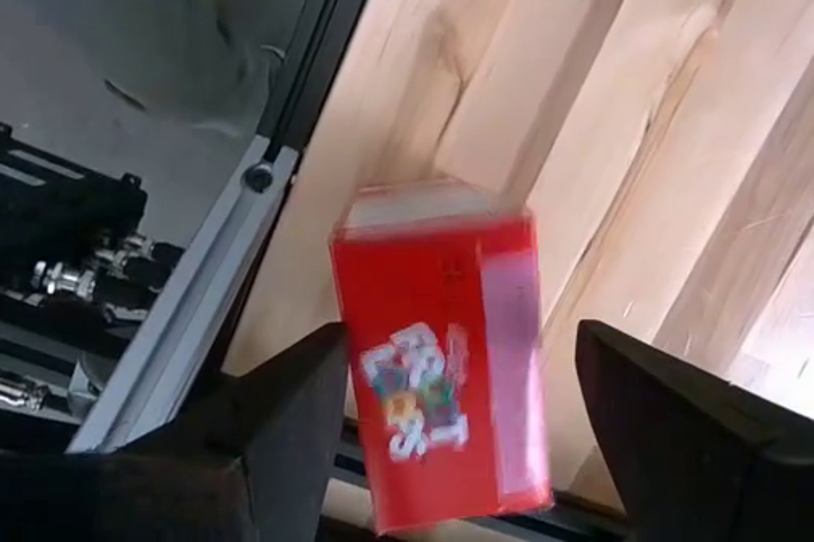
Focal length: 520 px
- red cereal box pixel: column 445, row 357
